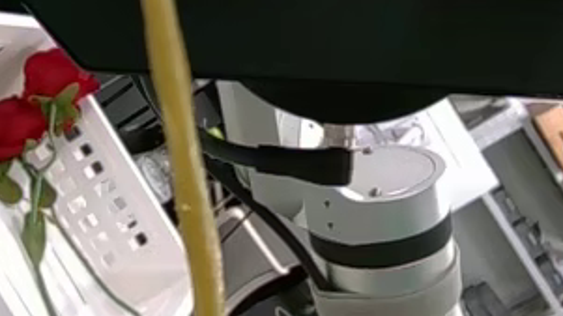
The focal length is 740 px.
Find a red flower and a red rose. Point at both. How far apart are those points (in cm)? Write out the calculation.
Red flower: at (47, 73), depth ≈ 80.2 cm
Red rose: at (4, 131), depth ≈ 76.4 cm
Gap across the image ≈ 7.2 cm
Depth gap = 80.2 - 76.4 = 3.8 cm
Total distance = √(gap across the image² + depth gap²) = √(7.2² + 3.8²) = 8.1 cm
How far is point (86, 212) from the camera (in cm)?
87.0
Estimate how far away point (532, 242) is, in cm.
488.9
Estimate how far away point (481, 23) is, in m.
0.117
